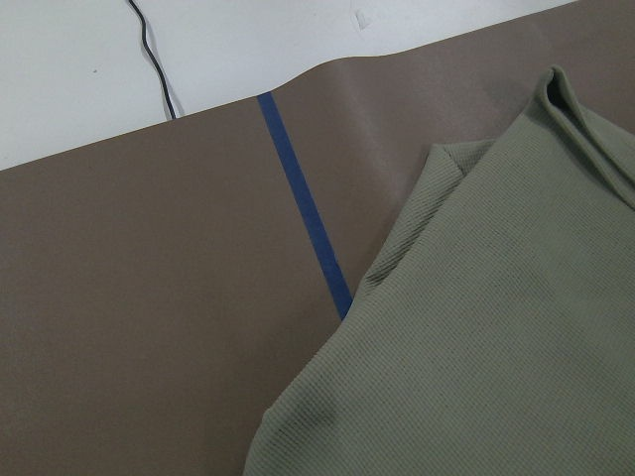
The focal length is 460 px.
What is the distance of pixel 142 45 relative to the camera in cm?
46.9

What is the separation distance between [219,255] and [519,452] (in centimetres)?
19.0

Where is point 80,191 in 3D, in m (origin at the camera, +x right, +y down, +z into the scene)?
(-0.149, -0.031, 0.291)

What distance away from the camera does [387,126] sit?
302 mm

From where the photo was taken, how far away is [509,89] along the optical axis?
0.312 metres

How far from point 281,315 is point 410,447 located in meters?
0.095

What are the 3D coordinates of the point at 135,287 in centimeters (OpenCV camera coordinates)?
(-10.6, 2.7, 26.7)

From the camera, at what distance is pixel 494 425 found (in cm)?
23.2

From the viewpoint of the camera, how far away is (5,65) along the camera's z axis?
1.507 ft

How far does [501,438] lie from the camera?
23.0 cm

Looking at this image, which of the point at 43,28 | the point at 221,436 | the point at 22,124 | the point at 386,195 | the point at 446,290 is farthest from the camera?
the point at 43,28

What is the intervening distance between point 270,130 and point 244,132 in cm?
1.7

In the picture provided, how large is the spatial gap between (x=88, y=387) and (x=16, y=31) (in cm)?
42.1

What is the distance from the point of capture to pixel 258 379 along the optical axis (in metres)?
0.247

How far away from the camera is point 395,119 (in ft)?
0.998

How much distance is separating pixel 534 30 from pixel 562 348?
0.745 feet

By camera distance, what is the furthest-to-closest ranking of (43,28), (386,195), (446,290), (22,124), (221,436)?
(43,28)
(22,124)
(386,195)
(446,290)
(221,436)

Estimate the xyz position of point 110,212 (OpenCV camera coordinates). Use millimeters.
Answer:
(-128, -17, 285)

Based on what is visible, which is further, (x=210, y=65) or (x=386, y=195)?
(x=210, y=65)

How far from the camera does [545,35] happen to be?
0.329 metres

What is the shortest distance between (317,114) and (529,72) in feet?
0.490

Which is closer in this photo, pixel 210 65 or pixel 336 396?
pixel 336 396

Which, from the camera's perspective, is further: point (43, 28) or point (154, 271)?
point (43, 28)
